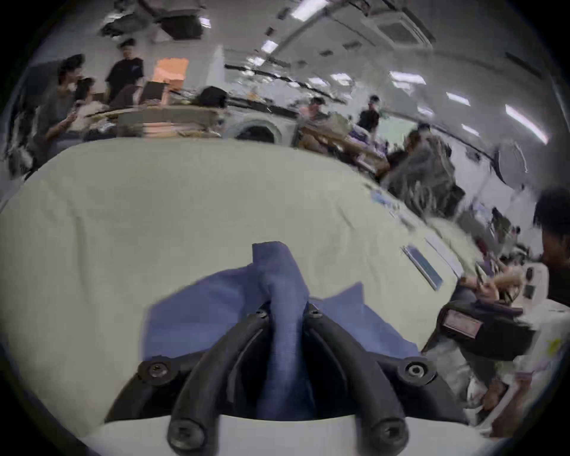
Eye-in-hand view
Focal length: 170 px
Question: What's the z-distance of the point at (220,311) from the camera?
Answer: ~5.3 inches

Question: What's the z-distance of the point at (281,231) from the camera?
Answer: ~11.9 inches

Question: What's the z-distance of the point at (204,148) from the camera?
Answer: ~24.0 inches

